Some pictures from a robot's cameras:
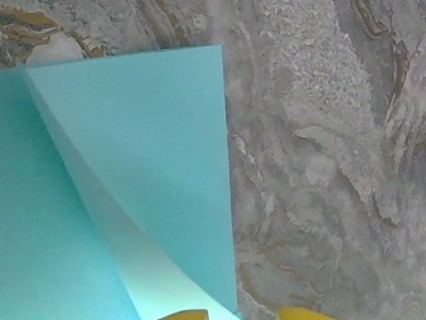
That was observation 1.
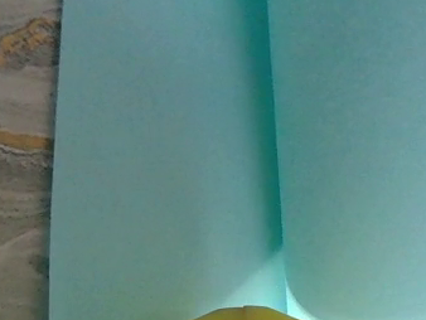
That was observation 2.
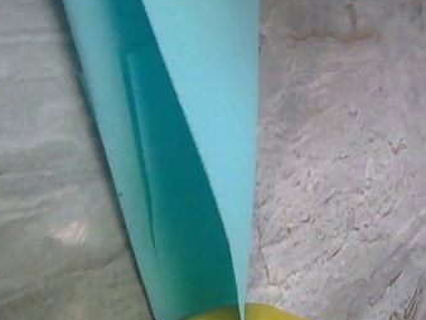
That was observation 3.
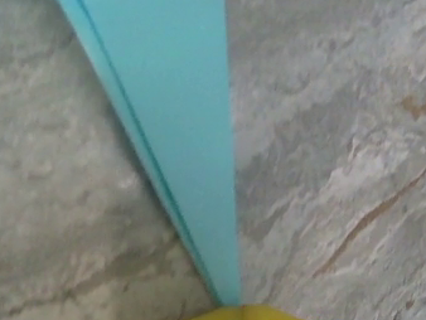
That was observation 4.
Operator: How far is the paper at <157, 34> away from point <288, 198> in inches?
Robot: 1.6
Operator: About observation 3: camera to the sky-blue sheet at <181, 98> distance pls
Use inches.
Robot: 3.1
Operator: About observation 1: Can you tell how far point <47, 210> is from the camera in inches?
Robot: 5.4
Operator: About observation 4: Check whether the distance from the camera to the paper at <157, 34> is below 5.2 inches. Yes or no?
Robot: Yes
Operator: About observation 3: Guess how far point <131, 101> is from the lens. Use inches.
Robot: 2.9
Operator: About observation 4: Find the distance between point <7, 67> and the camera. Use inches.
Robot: 2.6
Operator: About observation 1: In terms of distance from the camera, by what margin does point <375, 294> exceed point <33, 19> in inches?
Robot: 6.0
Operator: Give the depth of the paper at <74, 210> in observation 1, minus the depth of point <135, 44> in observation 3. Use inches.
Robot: 2.8
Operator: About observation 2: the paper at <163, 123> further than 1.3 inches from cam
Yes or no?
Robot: Yes
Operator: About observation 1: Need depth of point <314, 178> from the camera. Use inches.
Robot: 8.9
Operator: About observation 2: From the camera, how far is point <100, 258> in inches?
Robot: 3.1
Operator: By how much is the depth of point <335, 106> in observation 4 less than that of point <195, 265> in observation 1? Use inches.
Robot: 3.3
